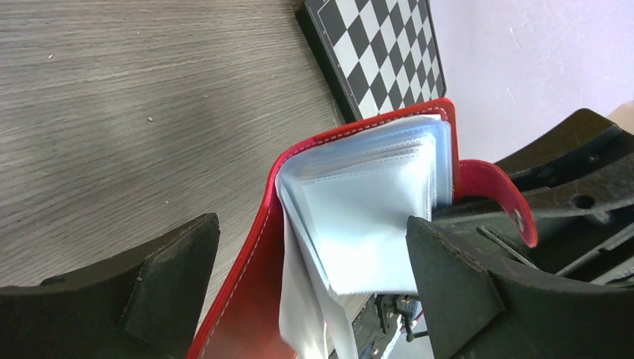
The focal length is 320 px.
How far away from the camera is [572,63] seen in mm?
537

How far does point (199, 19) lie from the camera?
0.721 ft

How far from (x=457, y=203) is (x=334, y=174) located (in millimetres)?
70

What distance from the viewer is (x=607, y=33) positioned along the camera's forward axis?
0.501 meters

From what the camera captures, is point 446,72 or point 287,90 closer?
point 287,90

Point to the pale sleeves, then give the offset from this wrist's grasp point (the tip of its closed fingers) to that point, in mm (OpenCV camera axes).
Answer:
[366, 217], offset (25, -2, -5)

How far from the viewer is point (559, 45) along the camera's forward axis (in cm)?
53.6

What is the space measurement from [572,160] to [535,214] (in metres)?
0.047

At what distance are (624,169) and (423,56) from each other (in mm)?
417

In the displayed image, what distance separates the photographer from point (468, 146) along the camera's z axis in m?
0.681

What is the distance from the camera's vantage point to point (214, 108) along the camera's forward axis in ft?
0.768

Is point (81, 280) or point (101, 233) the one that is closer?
point (81, 280)

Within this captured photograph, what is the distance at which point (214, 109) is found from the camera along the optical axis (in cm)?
23.4

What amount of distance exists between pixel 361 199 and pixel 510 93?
602 millimetres

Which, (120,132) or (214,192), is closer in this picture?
(120,132)

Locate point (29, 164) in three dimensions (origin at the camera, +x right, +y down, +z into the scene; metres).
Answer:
(-0.137, -0.008, 0.152)

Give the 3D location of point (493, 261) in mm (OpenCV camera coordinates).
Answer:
(48, 22, 88)

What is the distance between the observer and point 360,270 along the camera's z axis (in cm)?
16.1
